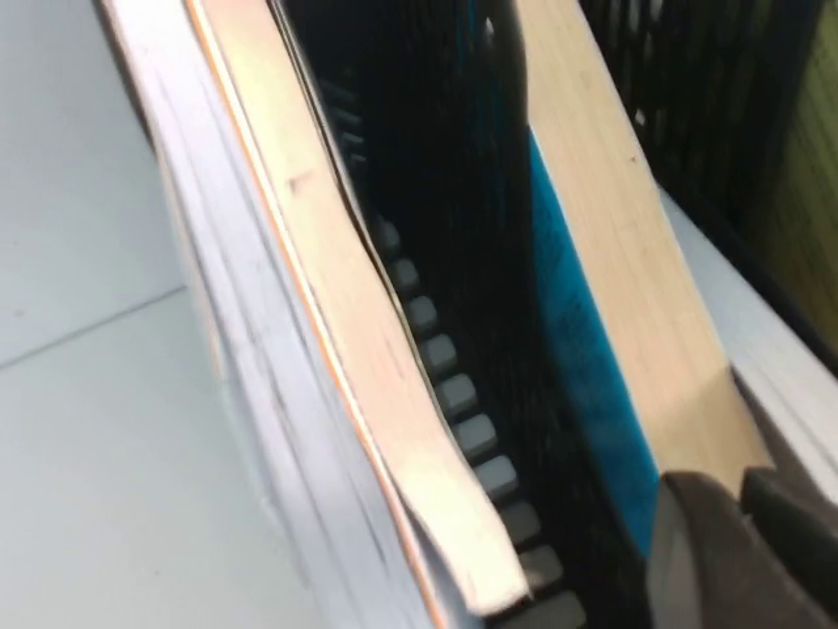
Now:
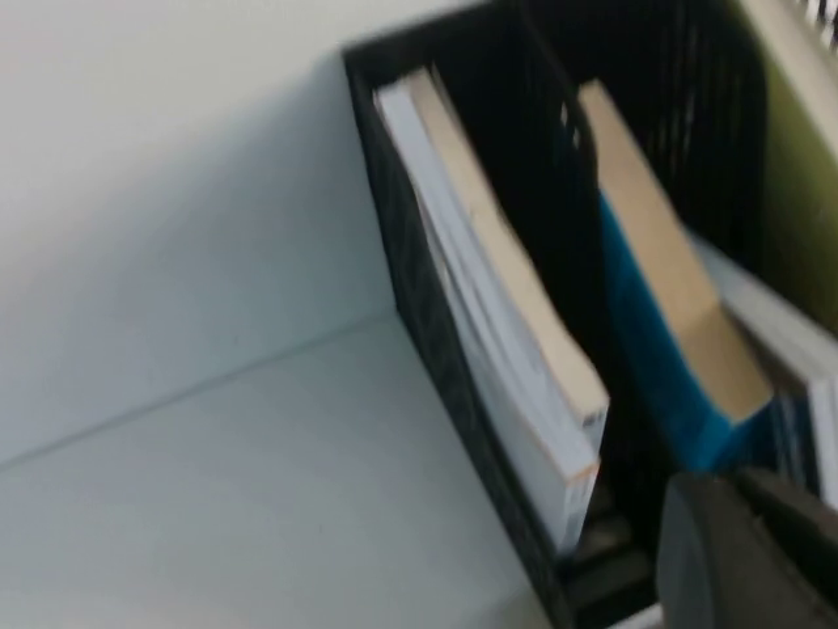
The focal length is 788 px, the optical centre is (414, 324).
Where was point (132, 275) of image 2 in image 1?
out of view
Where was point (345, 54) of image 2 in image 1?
out of view
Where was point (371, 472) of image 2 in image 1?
[230, 495]
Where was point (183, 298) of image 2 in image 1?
out of view
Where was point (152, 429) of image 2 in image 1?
out of view
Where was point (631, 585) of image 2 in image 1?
out of view
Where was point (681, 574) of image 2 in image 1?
on the gripper
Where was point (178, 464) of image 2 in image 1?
out of view
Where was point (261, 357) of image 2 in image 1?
[82, 336]
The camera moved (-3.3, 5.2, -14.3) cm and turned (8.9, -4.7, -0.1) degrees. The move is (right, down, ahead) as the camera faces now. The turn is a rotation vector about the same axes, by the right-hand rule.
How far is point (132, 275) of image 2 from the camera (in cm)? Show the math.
In image 1: out of view, so can't triangulate
Depth by eye ≈ 46.6 cm
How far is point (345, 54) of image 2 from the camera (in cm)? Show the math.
In image 1: out of view, so can't triangulate
Depth by eye ≈ 38.4 cm
